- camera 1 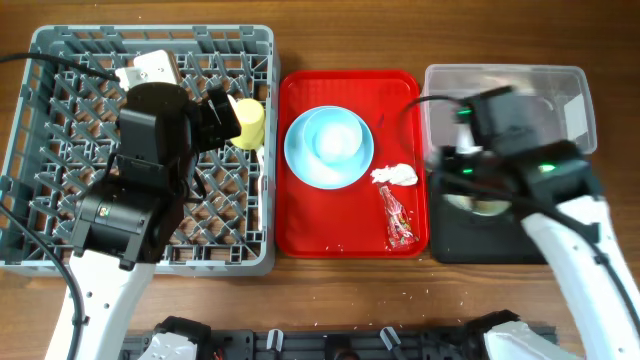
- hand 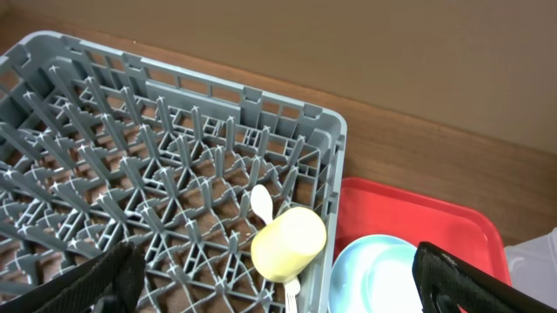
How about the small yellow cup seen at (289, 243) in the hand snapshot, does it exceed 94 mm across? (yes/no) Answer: no
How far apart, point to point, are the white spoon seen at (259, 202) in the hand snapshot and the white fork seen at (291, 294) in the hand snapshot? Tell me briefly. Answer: Approximately 128 mm.
